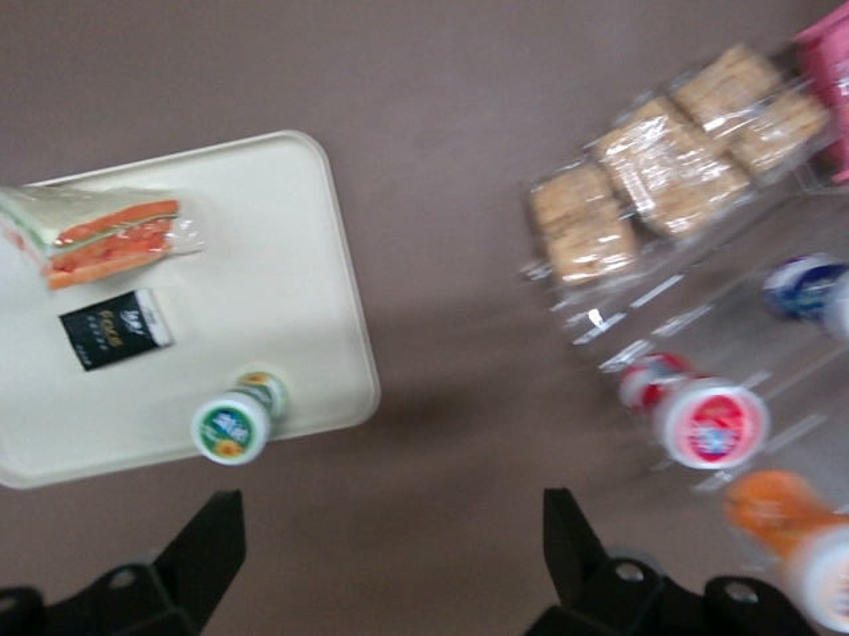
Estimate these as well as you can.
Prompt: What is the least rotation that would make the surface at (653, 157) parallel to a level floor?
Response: Approx. 16°

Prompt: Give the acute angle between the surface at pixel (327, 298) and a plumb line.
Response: Approx. 90°

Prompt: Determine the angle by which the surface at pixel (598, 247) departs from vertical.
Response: Approx. 70°

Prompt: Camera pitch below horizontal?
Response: Approx. 80°

